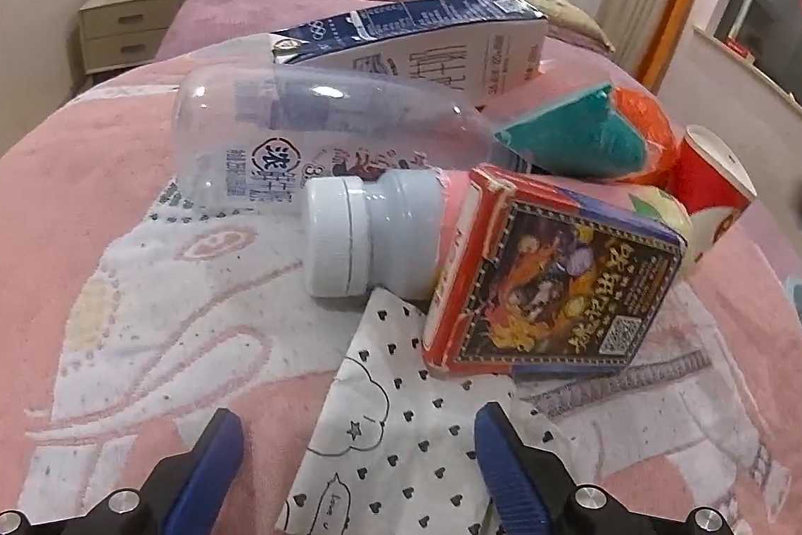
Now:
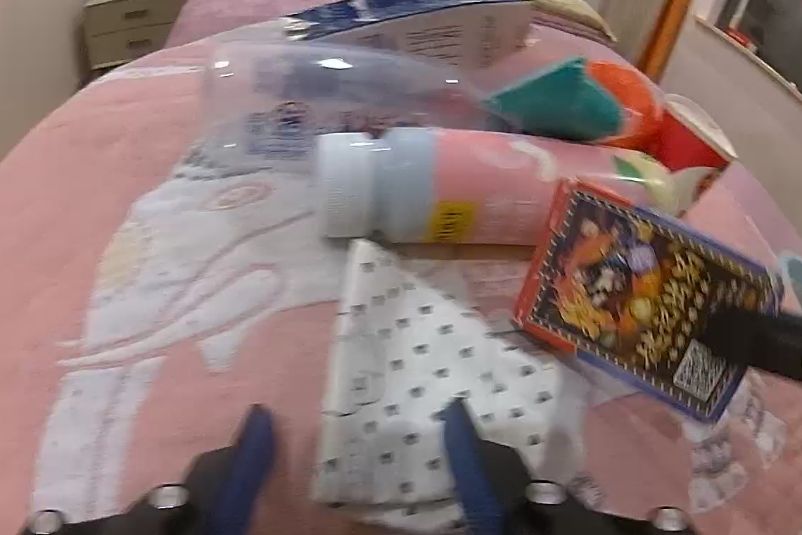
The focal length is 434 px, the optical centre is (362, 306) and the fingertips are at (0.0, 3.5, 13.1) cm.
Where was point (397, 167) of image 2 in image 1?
[395, 217]
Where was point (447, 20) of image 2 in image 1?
[453, 40]
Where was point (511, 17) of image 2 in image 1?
[523, 37]
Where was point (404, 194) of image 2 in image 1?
[404, 248]
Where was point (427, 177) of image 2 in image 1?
[431, 228]
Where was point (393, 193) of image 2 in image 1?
[391, 247]
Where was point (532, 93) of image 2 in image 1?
[548, 126]
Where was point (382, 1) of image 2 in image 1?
[381, 16]
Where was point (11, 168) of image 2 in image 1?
out of view
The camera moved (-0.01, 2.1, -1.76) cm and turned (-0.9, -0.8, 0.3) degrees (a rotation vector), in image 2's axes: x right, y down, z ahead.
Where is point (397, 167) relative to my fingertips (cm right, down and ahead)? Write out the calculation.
Match in image 1: (395, 217)
Lens distortion: too large to triangulate
Depth: about 14.8 cm
Right of the camera: about 1.2 cm
Down from the camera: about -4.9 cm
From the fingertips = (right, down, depth) - fingertips = (1.2, -4.9, 14.8) - (0.0, 3.5, 13.1) = (1.2, -8.4, 1.7) cm
Would closing now pinch that exact spot? no
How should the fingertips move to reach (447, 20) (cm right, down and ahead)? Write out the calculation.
Match in image 1: (453, 40)
Lens distortion: too large to triangulate
Depth: about 18.1 cm
Right of the camera: about 4.3 cm
Down from the camera: about -14.4 cm
From the fingertips = (right, down, depth) - fingertips = (4.3, -14.4, 18.1) - (0.0, 3.5, 13.1) = (4.3, -17.9, 5.0) cm
Would closing now pinch that exact spot? no
